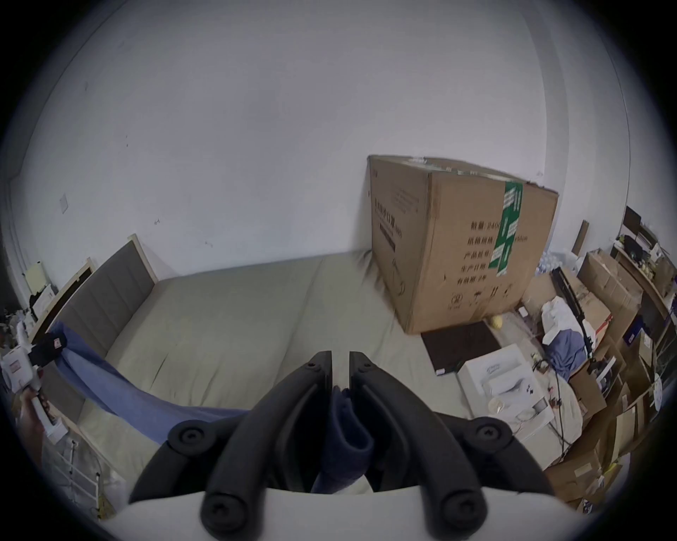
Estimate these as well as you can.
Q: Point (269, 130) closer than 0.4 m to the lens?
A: no
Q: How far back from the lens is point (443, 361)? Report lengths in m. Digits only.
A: 0.52
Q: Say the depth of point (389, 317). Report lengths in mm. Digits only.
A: 689
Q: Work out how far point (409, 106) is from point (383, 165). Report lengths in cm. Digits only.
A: 44
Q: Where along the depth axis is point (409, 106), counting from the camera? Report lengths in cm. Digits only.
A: 71
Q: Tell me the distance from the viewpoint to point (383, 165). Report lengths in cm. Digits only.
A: 66
